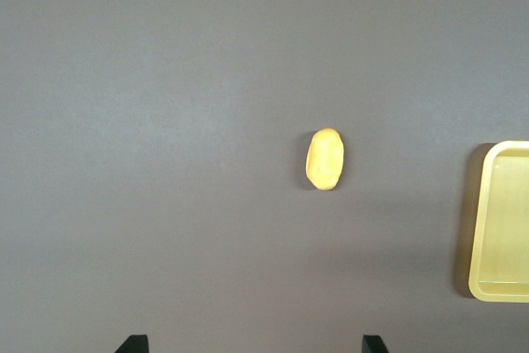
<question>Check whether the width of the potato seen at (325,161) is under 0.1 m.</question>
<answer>yes</answer>
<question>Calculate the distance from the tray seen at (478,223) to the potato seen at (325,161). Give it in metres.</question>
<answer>0.273 m</answer>
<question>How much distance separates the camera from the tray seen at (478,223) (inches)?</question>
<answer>22.9 in</answer>
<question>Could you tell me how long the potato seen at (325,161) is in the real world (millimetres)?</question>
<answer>94 mm</answer>
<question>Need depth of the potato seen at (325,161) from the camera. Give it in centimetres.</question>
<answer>53.9 cm</answer>
